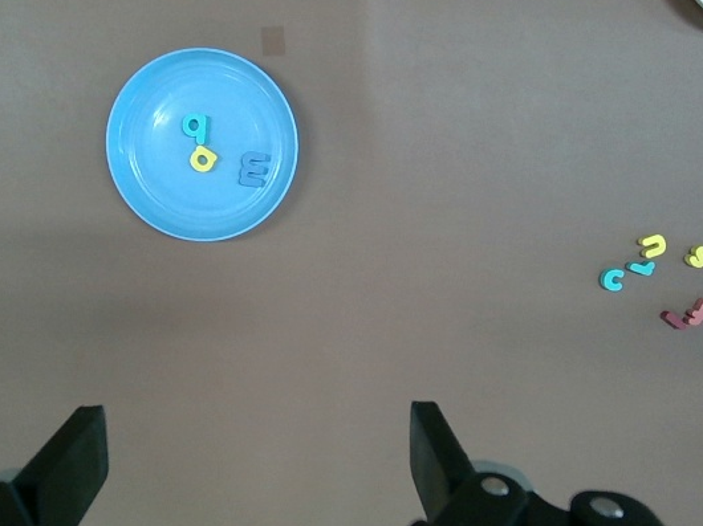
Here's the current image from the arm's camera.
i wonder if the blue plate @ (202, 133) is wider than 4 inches yep
